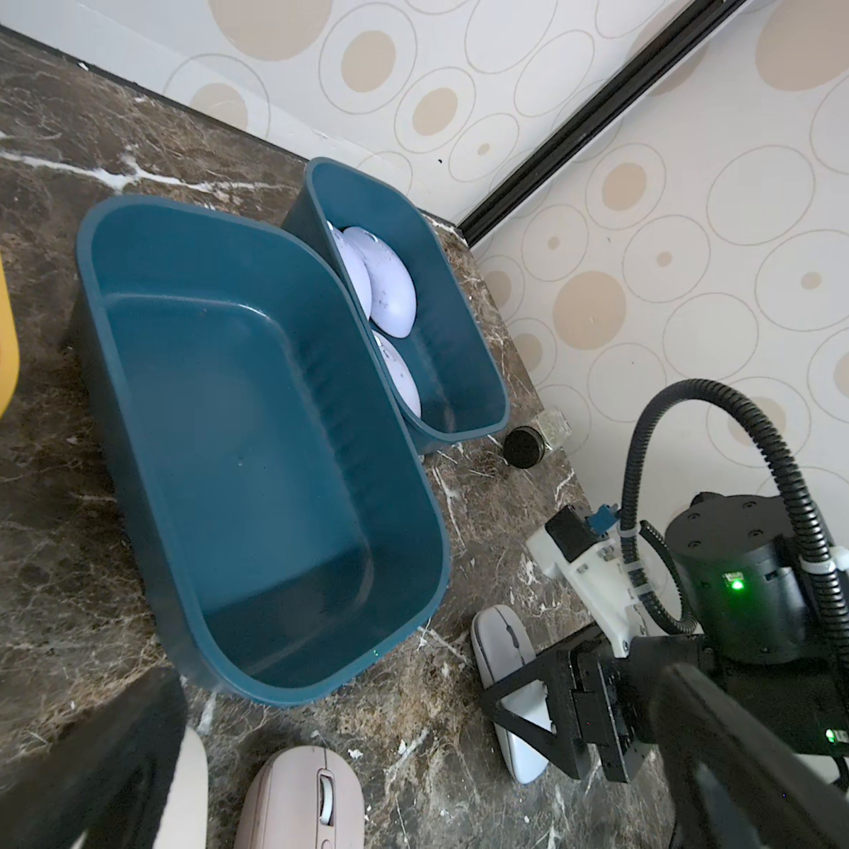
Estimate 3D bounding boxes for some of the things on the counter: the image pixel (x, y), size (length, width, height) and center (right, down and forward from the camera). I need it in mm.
1. blue plastic bin: [285, 528], [245, 165, 68], [-93, 8, 268] mm

